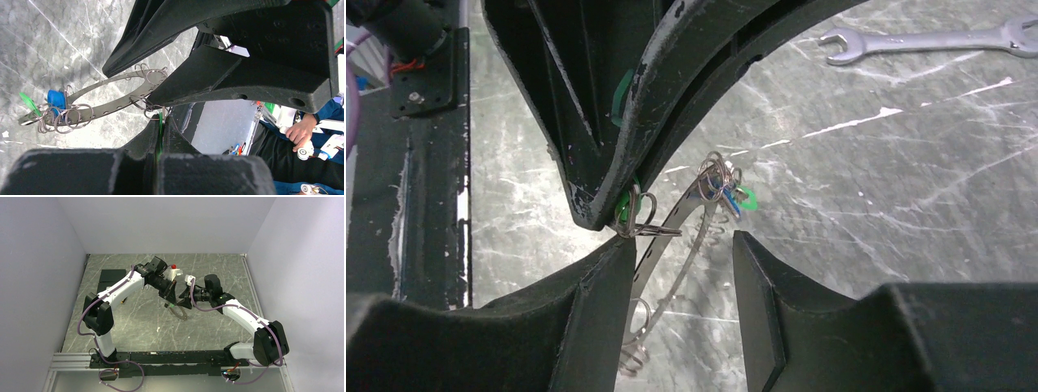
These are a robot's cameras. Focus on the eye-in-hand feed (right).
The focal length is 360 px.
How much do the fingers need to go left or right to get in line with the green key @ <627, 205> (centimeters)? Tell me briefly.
1.9 cm to the left.
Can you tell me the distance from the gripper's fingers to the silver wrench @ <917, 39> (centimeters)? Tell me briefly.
Distance is 36.0 cm.
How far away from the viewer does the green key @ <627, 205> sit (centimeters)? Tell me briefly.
I'd say 12.1 cm.
